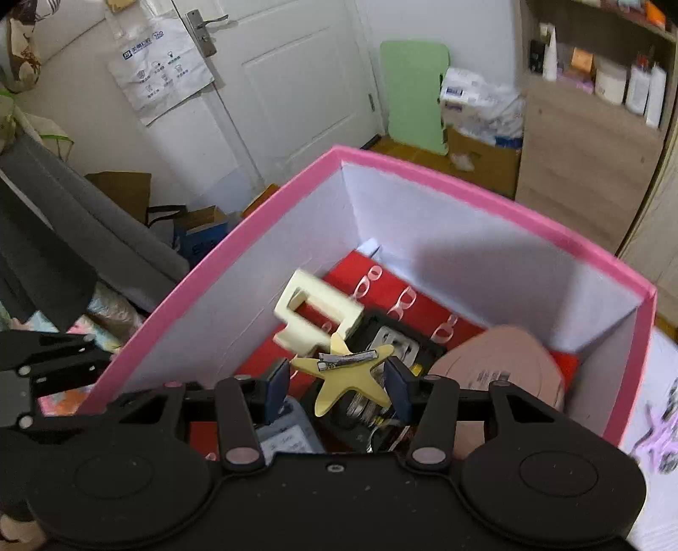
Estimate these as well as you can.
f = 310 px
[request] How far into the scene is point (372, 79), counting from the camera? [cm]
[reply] Depth: 138.1 centimetres.
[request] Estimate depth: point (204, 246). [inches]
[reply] Close to 41.0 inches.
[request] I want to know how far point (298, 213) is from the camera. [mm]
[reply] Somewhere near 204 millimetres.
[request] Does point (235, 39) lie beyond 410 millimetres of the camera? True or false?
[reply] True.
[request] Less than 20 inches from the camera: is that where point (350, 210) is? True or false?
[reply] True.
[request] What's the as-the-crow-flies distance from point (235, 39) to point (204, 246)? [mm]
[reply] Around 812 millimetres.
